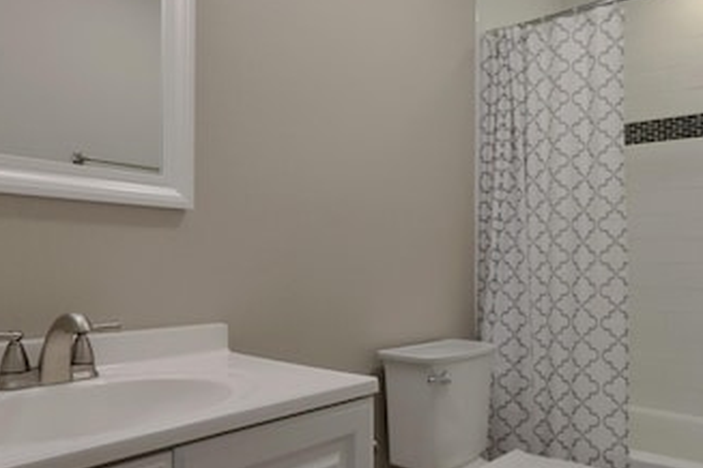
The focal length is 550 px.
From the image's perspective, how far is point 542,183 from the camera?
1.94 m

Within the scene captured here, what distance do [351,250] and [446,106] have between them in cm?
73

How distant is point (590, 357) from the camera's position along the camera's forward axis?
177 centimetres

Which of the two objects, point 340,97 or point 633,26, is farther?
point 633,26

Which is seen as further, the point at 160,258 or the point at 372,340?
the point at 372,340

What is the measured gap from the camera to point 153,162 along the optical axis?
1.25 metres

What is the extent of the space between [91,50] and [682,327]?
8.03ft

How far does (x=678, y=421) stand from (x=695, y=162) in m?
1.16

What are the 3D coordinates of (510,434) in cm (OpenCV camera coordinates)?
(59, 74, 194)

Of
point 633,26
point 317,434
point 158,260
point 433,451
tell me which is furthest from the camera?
point 633,26

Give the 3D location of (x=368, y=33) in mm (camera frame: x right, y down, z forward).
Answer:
(64, -625, 1746)

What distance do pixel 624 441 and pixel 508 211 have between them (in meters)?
0.88

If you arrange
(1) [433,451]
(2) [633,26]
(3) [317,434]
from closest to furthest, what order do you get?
1. (3) [317,434]
2. (1) [433,451]
3. (2) [633,26]

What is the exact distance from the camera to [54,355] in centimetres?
103

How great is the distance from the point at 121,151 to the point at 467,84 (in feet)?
4.49

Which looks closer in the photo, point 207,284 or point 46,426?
point 46,426

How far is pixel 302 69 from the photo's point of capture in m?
1.55

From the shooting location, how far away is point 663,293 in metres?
2.39

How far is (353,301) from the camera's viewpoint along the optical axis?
64.9 inches

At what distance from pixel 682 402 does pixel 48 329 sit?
2447mm

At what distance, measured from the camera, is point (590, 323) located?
1782 mm

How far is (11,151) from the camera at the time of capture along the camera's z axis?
1.08 metres

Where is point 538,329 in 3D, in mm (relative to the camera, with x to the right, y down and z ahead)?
(678, 346, 1903)
